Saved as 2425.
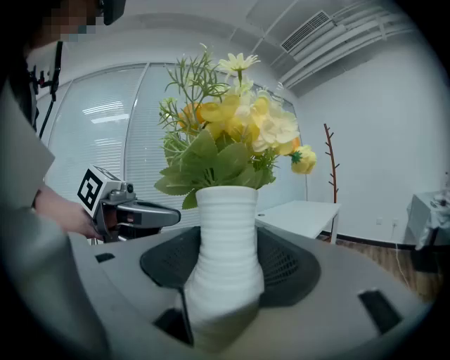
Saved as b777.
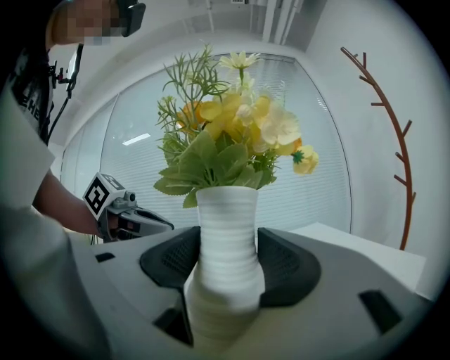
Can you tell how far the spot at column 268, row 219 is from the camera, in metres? 0.571 metres
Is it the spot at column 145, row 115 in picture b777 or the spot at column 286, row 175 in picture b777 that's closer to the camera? the spot at column 286, row 175 in picture b777
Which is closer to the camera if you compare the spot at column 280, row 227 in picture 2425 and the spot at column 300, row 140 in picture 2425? the spot at column 280, row 227 in picture 2425
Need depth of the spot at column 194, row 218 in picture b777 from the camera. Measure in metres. 0.585 metres
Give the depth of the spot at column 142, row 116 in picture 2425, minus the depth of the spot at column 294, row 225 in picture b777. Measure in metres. 0.176 metres
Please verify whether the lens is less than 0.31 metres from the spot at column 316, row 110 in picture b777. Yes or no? no
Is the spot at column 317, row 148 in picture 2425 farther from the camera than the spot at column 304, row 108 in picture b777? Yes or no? yes
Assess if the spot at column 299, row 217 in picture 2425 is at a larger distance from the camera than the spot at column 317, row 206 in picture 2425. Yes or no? no
